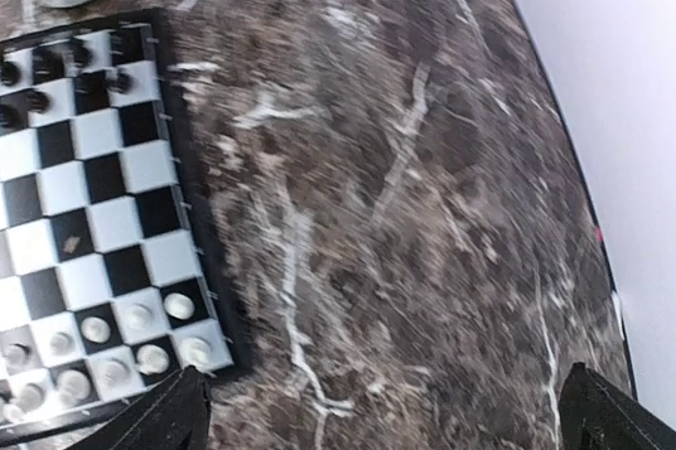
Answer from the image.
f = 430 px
What translation, sideways and vertical only, points the jaws at the tiny black pawn at pixel column 37, row 98? Answer in a sentence. -> To aim the arm at the tiny black pawn at pixel column 37, row 98, jog it 24.5 cm left and 3.9 cm up.
Is the board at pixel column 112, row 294 less than 34 cm from where the fingers end? -> Yes.
Advance the TCP 7 cm along its approach direction: would it remain short of the tiny black pawn at pixel column 37, row 98? -> Yes.
